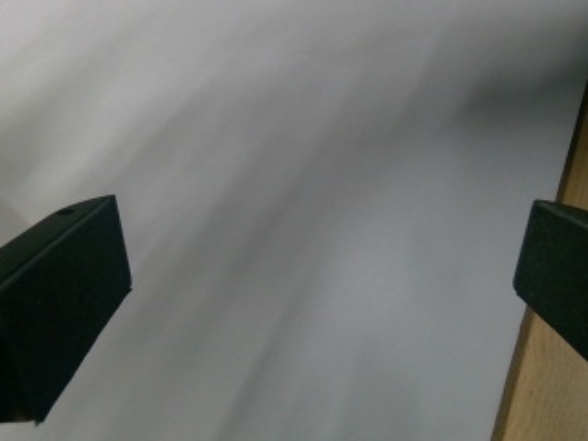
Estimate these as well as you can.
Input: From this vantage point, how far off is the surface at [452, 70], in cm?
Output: 21.5 cm
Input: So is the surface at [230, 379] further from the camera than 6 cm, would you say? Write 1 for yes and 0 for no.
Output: 1
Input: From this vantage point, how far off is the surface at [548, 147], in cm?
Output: 17.3 cm
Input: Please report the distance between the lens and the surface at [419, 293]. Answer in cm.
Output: 14.4 cm
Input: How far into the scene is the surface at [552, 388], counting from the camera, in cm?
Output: 11.8 cm
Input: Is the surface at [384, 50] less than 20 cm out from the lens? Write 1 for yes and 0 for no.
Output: 0
